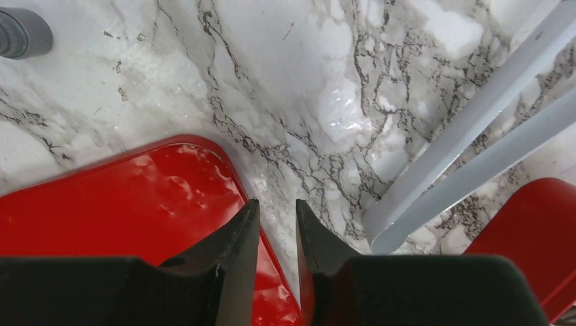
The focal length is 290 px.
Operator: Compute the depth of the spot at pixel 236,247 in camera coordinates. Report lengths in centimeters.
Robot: That's 8.8 cm.
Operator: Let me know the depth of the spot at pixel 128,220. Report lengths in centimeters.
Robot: It's about 16.6 cm away.
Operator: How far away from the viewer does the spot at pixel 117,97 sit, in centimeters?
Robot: Roughly 13.9 cm from the viewpoint.
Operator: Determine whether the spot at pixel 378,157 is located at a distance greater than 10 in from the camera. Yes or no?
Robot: No
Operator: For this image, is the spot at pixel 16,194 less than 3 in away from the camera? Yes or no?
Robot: No
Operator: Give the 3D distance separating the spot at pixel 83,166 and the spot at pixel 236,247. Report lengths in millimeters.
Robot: About 116 mm apart.
